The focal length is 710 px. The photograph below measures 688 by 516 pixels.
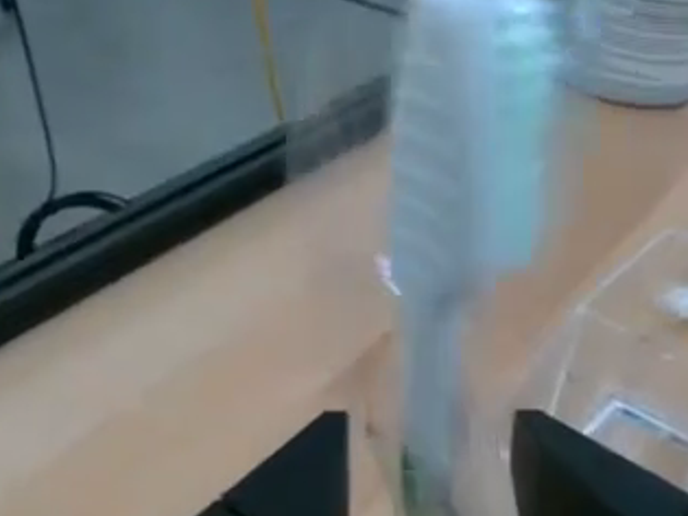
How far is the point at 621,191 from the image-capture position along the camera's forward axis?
1.291 feet

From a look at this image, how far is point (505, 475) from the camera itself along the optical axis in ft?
0.81

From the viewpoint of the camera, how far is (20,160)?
203.9 cm

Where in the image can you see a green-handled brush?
(466, 130)

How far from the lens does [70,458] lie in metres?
0.25

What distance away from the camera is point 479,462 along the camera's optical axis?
24.9 centimetres

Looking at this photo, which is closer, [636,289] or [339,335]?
[339,335]

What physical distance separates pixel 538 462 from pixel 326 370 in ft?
0.65

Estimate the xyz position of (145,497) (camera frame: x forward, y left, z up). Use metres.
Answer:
(0.236, 0.067, -0.081)

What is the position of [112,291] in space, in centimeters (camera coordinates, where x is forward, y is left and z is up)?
(31.9, 10.3, -1.6)

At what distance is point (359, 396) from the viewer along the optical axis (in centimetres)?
27.3

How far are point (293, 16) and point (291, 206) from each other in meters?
2.71

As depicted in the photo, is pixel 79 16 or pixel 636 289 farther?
pixel 79 16

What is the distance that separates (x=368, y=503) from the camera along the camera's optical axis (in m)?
0.23

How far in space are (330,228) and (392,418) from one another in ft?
0.41

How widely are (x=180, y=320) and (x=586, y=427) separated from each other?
0.17 meters

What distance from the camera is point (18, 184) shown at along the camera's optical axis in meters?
1.94

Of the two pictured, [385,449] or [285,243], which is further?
[285,243]
